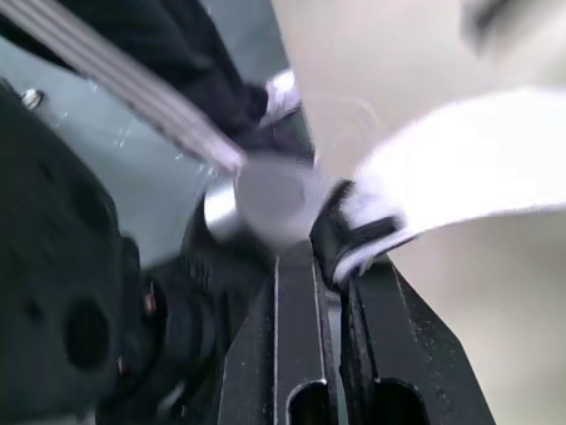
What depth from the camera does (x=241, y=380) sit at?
0.209 ft

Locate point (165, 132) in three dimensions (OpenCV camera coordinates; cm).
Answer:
(-21.1, -14.4, 89.6)

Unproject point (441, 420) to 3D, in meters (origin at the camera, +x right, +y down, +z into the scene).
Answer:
(0.019, 0.025, 0.058)

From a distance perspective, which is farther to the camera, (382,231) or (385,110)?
(385,110)

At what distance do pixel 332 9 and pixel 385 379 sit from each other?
0.253m

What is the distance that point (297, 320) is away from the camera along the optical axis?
0.070 m

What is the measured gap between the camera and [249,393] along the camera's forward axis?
6.2cm

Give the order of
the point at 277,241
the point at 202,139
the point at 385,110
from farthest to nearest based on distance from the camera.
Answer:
the point at 202,139 > the point at 277,241 > the point at 385,110

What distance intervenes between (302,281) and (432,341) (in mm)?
21

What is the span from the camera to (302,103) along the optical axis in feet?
0.860

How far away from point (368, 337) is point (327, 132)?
0.186m

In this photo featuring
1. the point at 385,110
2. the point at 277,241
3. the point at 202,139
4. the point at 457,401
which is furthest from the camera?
the point at 202,139

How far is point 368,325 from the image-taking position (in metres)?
0.069

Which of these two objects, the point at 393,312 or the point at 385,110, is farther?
the point at 385,110

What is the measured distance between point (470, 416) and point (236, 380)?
30mm

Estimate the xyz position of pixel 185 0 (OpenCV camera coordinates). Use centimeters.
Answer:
(-16.4, -35.8, 83.7)

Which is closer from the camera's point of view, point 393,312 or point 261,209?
point 393,312

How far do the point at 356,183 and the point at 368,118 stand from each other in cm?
15.2

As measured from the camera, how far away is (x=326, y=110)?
0.822 feet

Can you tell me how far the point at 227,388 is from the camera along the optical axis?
6.3 cm

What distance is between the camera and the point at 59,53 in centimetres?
77.3

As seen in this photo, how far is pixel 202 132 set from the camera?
0.912 meters
